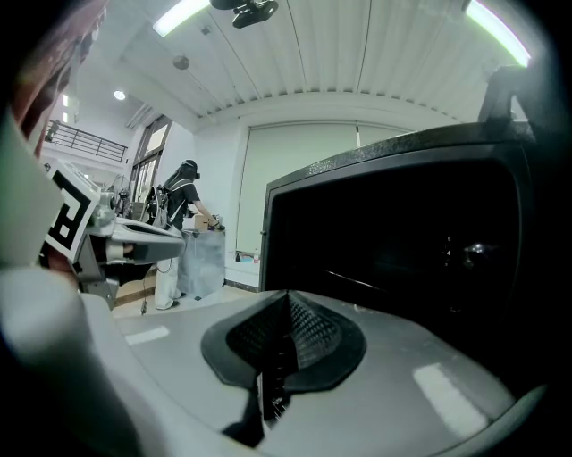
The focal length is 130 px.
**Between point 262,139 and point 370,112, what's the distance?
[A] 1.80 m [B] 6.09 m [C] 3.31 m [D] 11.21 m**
[A] 1.80 m

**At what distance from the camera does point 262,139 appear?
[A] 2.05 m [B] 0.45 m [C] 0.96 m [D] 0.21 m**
[A] 2.05 m

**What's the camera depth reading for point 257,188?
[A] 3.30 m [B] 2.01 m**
[B] 2.01 m

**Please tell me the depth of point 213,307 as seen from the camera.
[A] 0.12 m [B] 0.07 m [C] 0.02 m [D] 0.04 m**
[B] 0.07 m

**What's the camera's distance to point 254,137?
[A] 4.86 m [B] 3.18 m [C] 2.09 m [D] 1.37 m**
[C] 2.09 m

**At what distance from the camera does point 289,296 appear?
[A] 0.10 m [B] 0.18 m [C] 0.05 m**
[A] 0.10 m

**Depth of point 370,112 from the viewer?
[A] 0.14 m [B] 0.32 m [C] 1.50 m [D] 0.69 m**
[C] 1.50 m

